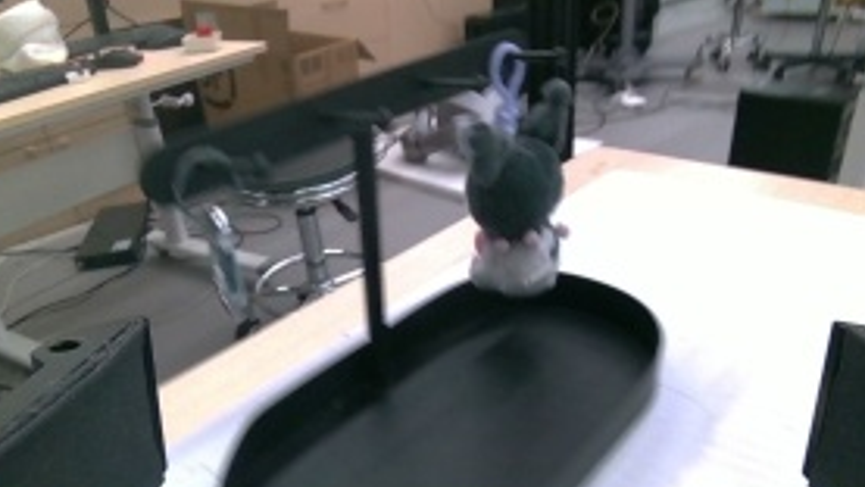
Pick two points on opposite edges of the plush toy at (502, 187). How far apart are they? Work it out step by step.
Physical span: about 5.8 cm
Edge pixels: (465, 187), (559, 189)
Span in the image = sqrt((559 - 465)^2 + (189 - 187)^2) = 94 px
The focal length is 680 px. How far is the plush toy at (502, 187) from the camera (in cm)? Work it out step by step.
Distance = focal length * physical span / span in the image = 680 * 5.8 / 94 = 42.0 cm
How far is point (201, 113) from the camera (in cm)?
237.3
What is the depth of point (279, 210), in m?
2.368
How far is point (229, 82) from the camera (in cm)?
226.2
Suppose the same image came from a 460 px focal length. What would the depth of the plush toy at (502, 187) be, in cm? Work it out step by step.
Distance = focal length * physical span / span in the image = 460 * 5.8 / 94 = 28.4 cm
